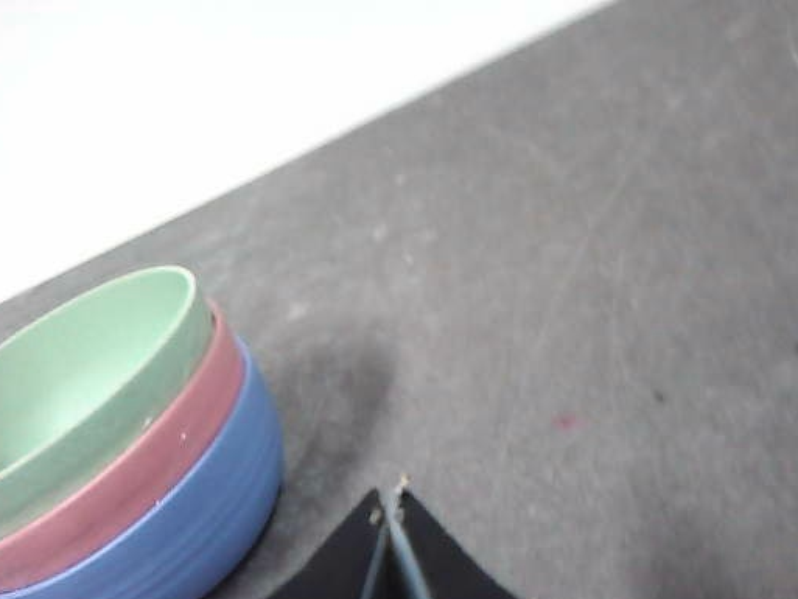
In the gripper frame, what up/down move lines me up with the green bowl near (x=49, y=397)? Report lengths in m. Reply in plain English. The gripper's vertical error to the green bowl near (x=49, y=397), expressed in its own frame, is 0.06 meters down.
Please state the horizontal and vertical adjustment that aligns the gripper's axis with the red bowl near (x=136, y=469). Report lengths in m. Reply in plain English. To line the gripper up with the red bowl near (x=136, y=469) in its own frame, it should move 0.08 meters left and 0.04 meters down.
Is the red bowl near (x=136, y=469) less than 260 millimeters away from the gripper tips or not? Yes
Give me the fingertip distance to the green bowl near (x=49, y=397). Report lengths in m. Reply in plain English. The green bowl near (x=49, y=397) sits 0.27 meters from the gripper's fingertips.
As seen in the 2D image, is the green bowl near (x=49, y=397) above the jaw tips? Yes.
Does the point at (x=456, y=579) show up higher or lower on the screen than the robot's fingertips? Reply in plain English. The point at (x=456, y=579) is lower in the picture.
